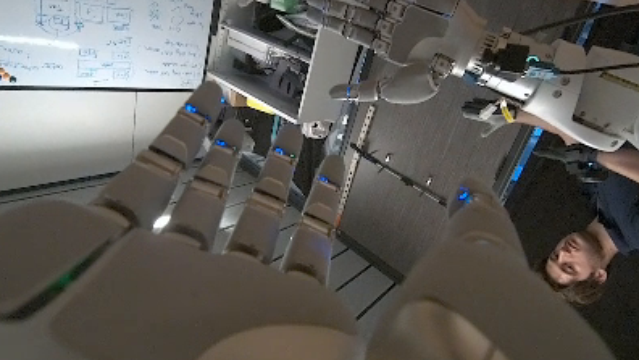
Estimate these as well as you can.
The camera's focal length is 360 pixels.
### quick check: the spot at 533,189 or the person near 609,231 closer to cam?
person near 609,231

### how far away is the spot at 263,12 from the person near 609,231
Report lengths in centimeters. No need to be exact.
212

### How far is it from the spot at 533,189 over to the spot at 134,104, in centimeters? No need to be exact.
236

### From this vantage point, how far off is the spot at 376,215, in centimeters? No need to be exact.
235

